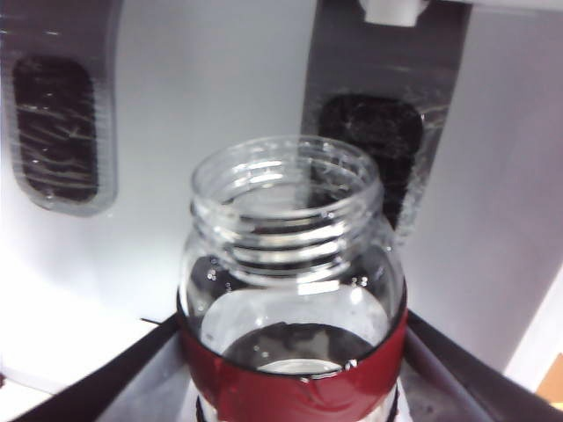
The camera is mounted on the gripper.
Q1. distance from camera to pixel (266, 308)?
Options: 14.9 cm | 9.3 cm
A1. 9.3 cm

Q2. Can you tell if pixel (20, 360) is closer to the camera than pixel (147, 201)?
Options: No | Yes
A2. No

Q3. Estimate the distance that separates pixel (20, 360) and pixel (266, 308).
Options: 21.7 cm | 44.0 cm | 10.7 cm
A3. 21.7 cm

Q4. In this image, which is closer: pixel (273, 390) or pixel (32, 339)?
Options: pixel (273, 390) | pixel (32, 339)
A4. pixel (273, 390)

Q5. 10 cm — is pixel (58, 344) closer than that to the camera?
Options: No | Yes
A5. No

